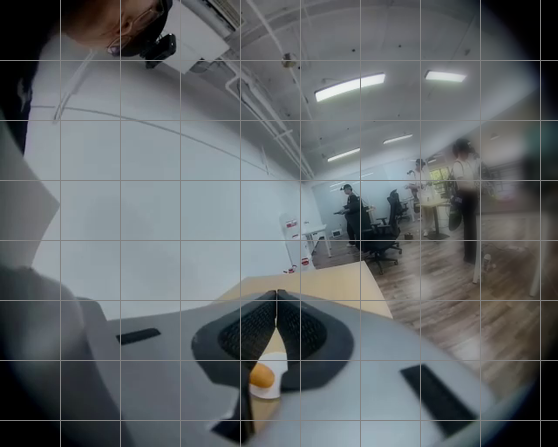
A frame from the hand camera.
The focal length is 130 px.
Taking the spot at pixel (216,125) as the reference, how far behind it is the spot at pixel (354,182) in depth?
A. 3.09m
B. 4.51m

A

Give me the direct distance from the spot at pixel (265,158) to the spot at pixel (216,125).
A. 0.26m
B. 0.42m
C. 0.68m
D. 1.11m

D

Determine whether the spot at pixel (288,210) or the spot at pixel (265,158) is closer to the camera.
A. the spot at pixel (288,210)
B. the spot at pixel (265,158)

B

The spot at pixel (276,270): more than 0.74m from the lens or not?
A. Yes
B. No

A

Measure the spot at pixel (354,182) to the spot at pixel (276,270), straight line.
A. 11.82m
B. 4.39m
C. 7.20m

B

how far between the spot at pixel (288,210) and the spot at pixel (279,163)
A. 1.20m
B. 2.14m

A

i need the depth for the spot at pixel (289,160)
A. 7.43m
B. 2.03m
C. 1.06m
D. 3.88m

D

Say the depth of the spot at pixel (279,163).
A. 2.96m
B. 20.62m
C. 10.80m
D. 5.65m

A

